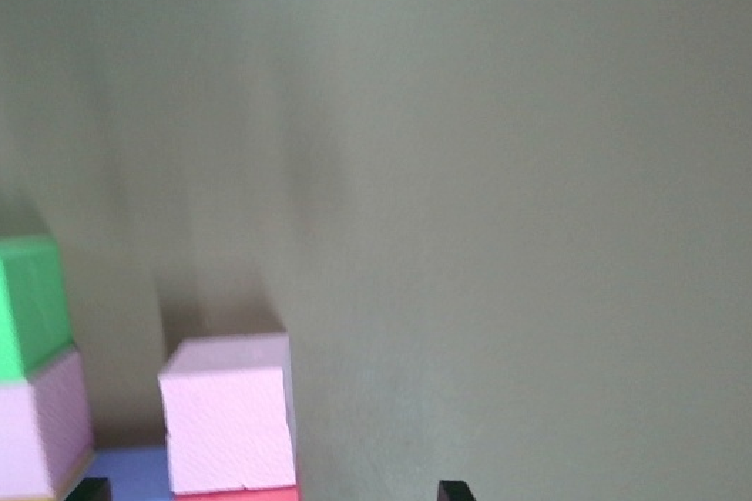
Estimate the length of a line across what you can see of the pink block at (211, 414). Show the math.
True size ≈ 5.6 cm
Endpoints: (165, 418), (293, 409)
Size in pixels = √((293 − 165)² + (418 − 409)²) = 128 px
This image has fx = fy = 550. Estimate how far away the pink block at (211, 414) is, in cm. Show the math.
Depth = focal length × true size ÷ size in pixels = 550 × 5.6 ÷ 128 = 24.1 cm
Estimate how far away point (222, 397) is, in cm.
24.1
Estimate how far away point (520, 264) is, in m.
0.308
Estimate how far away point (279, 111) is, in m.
0.289
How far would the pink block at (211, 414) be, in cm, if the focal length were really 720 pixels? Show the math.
Depth = focal length × true size ÷ size in pixels = 720 × 5.6 ÷ 128 = 31.5 cm
